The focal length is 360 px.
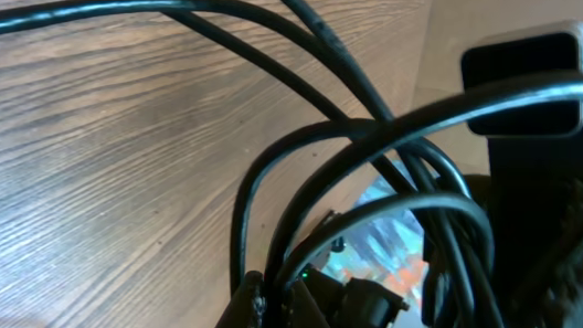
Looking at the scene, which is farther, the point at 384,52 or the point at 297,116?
the point at 384,52

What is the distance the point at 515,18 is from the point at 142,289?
0.79 m

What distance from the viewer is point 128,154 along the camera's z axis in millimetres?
246

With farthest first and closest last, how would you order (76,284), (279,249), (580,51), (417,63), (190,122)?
(417,63), (190,122), (76,284), (580,51), (279,249)

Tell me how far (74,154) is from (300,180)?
1.047 feet

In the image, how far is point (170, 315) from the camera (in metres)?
0.34

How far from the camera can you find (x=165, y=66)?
24.9 centimetres

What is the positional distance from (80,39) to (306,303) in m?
0.20

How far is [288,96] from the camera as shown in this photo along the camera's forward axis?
15.81 inches

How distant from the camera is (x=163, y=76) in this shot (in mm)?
251

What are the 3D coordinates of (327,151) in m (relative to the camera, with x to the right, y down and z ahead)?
(0.053, -0.018, 0.544)

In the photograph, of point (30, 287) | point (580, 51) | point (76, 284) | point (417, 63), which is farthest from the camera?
point (417, 63)

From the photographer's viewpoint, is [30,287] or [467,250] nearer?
[467,250]

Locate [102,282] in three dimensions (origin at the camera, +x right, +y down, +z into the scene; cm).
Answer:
(-14.1, 8.8, 26.1)

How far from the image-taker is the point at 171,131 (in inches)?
10.74

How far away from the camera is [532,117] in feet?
0.49

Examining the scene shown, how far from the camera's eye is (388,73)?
667 mm

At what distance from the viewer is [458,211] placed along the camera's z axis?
0.10 m

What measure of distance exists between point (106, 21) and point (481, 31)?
2.494 feet

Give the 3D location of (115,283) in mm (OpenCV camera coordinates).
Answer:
(-137, 93, 273)

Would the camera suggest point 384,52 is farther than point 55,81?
Yes

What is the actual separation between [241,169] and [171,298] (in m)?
0.14

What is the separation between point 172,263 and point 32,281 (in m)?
0.12
